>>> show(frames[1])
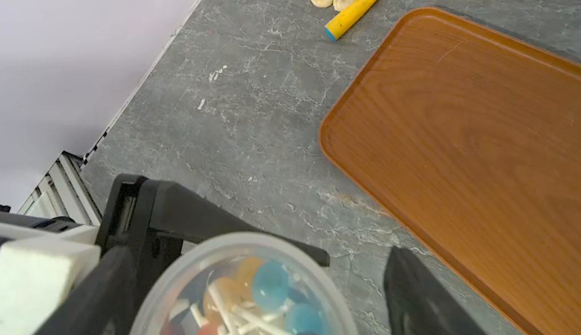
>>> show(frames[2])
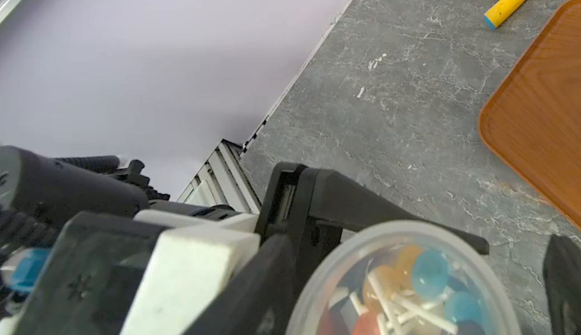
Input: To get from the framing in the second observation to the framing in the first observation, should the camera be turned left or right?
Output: Right
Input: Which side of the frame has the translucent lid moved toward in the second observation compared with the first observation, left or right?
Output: Right
